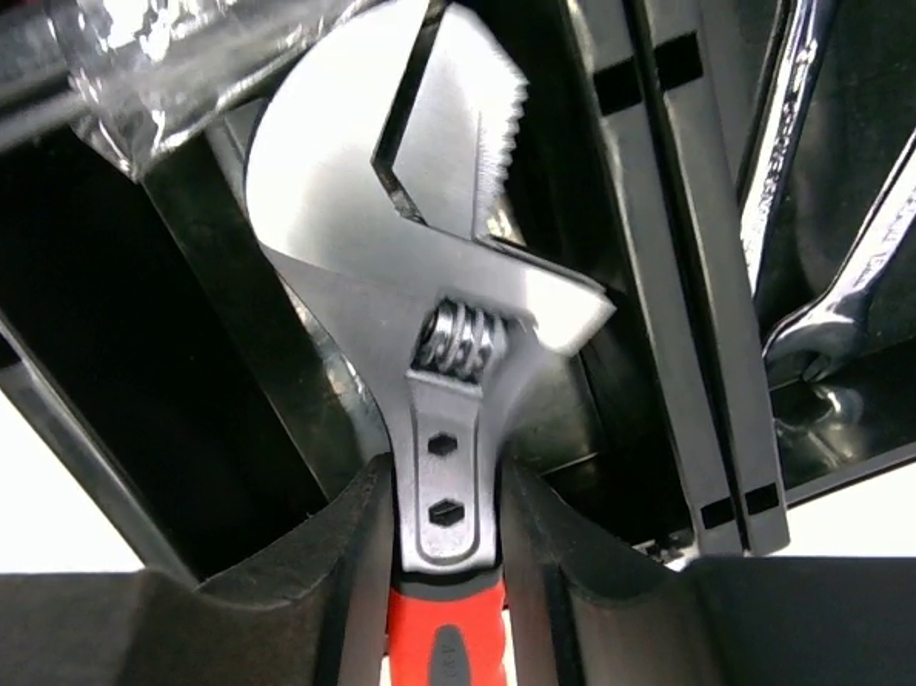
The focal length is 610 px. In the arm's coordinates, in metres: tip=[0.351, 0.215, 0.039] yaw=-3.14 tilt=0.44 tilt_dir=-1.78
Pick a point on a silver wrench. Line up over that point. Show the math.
Silver wrench: pixel (810, 37)
Going straight down, the gripper lands at: (446, 468)
Gap right in the picture ≈ 0.101 m
Gap up in the picture ≈ 0.098 m
Picture right, in the arm's axes = (cos(yaw), sin(yaw)) = (cos(-3.14), sin(-3.14)) = (-1.000, -0.002)
Picture up, in the arm's axes = (-sin(yaw), cos(yaw)) = (0.002, -1.000)
Move = gap right · picture right + gap up · picture up = 0.101 · (-1.000, -0.002) + 0.098 · (0.002, -1.000) = (-0.101, -0.098) m
Goal = tip + move = (0.351, 0.215) + (-0.101, -0.098) = (0.250, 0.117) m
Length of the move = √((-0.101)² + (-0.098)²) = 0.141 m
Lined up before moving (within 0.02 m)? 0.141 ≥ 0.02, so no
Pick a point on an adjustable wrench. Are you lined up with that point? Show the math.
Adjustable wrench: pixel (382, 145)
Going straight down, the gripper lands at: (446, 468)
Gap right in the picture ≈ -0.011 m
Gap up in the picture ≈ 0.076 m
Picture right, in the arm's axes = (cos(yaw), sin(yaw)) = (cos(-3.14), sin(-3.14)) = (-1.000, -0.002)
Picture up, in the arm's axes = (-sin(yaw), cos(yaw)) = (0.002, -1.000)
Move = gap right · picture right + gap up · picture up = -0.011 · (-1.000, -0.002) + 0.076 · (0.002, -1.000) = (0.011, -0.076) m
Goal = tip + move = (0.351, 0.215) + (0.011, -0.076) = (0.362, 0.139) m
Length of the move = √(0.011² + (-0.076)²) = 0.077 m
Lined up (within 0.02 m)? 0.077 ≥ 0.02, so no
